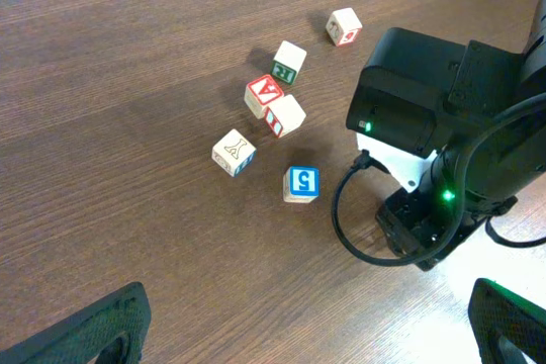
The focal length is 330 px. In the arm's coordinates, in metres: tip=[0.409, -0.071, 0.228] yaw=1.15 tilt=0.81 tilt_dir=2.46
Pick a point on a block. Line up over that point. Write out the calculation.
Block: at (233, 151)
Where the gripper would land: (244, 292)
Gap right in the image: about -0.022 m
Gap up in the image: about 0.130 m
Image right, in the arm's axes = (cos(yaw), sin(yaw)) = (cos(1.15), sin(1.15)) = (0.408, 0.913)
Image up, in the arm's axes = (-sin(yaw), cos(yaw)) = (-0.913, 0.408)
Move = gap right * image right + gap up * image up = -0.022 * (0.408, 0.913) + 0.130 * (-0.913, 0.408) = (-0.128, 0.033) m
Goal = tip + move = (0.409, -0.071) + (-0.128, 0.033) = (0.281, -0.038) m
Distance to move = sqrt((-0.128)^2 + 0.033^2) = 0.132 m
Lined up before moving (within 0.02 m)? 0.132 >= 0.02, so no
